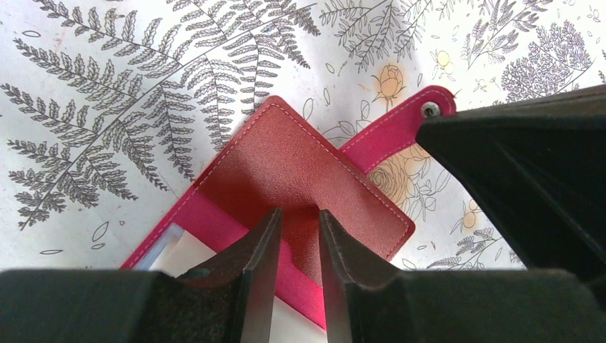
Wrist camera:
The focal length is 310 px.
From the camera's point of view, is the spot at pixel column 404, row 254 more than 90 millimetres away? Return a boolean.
True

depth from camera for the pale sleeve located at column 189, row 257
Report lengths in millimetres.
139

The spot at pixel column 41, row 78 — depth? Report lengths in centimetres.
12

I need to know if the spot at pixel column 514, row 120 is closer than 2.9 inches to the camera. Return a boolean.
False

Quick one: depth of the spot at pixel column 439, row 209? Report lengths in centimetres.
19

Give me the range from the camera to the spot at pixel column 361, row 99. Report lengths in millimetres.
172

